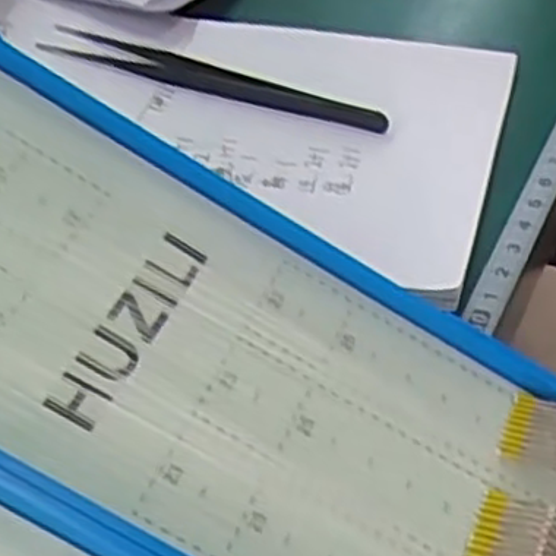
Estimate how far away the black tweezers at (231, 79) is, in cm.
32.9
